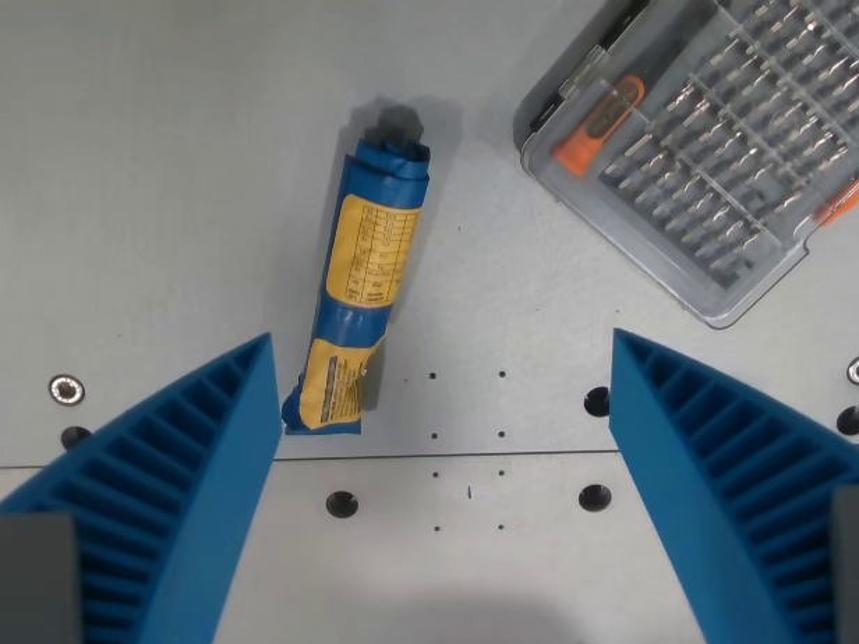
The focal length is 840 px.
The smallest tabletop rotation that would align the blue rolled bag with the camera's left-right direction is 75 deg.
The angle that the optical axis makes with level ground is 65 deg.
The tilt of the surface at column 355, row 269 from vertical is 77 deg.
